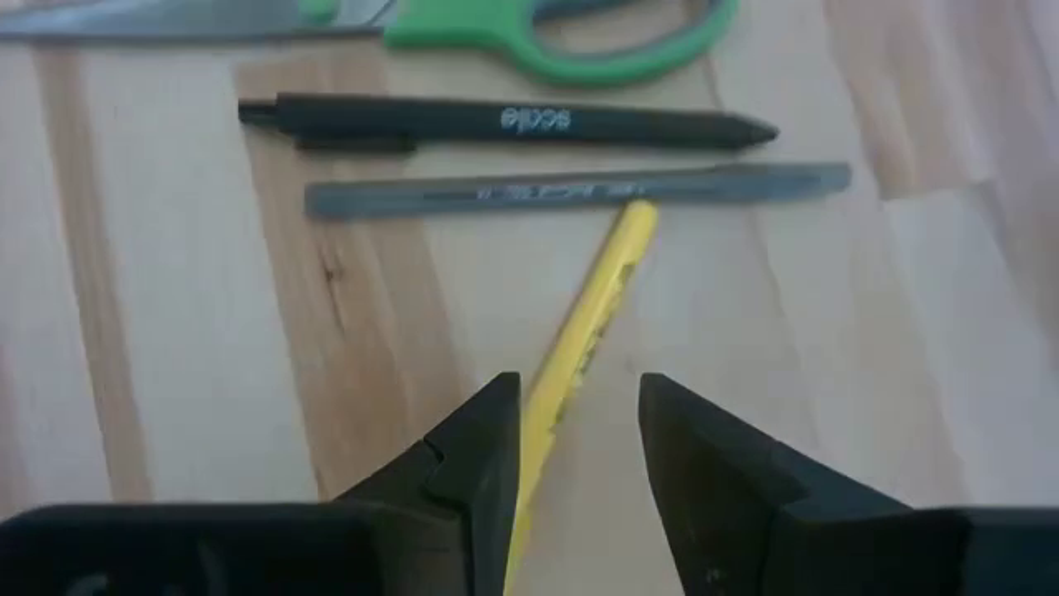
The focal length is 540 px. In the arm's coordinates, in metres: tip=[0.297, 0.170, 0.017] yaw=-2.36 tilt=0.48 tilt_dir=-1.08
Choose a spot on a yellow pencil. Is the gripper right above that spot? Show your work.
Yellow pencil: at (591, 315)
Where the gripper would land: (557, 385)
Gap right in the picture ≈ 0.010 m
Gap up in the picture ≈ 0.017 m
Picture right, in the arm's axes = (cos(yaw), sin(yaw)) = (cos(-2.36), sin(-2.36)) = (-0.710, -0.704)
Picture up, in the arm's axes = (-sin(yaw), cos(yaw)) = (0.704, -0.710)
Move = gap right × picture right + gap up × picture up = 0.010 × (-0.710, -0.704) + 0.017 × (0.704, -0.710) = (0.005, -0.019) m
New position = tip + move = (0.297, 0.170) + (0.005, -0.019) = (0.302, 0.151) m
Distance to move = √(0.005² + (-0.019)²) = 0.01965 m
Lined up (within 0.02 m)? 0.01965 < 0.02, so yes
